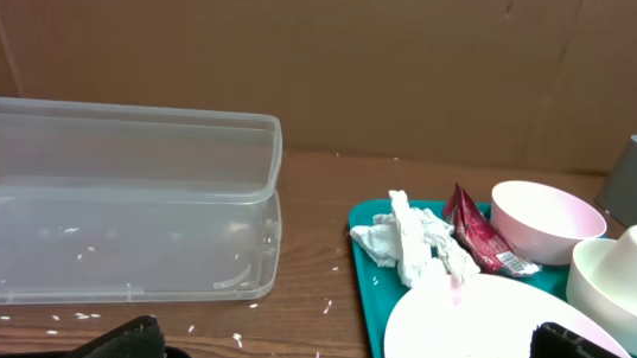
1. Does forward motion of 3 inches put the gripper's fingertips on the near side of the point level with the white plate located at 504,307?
yes
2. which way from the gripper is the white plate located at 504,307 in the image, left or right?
right
